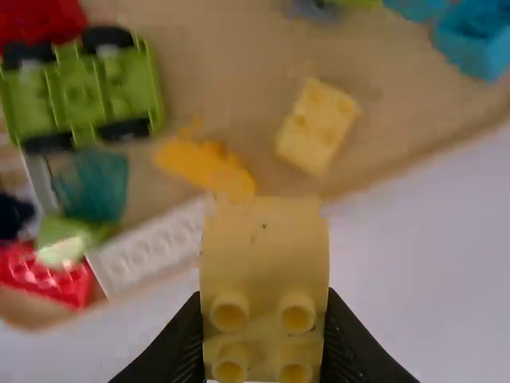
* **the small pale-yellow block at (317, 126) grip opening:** 33 mm
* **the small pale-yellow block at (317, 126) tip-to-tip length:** 47 mm
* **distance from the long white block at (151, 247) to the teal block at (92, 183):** 56 mm
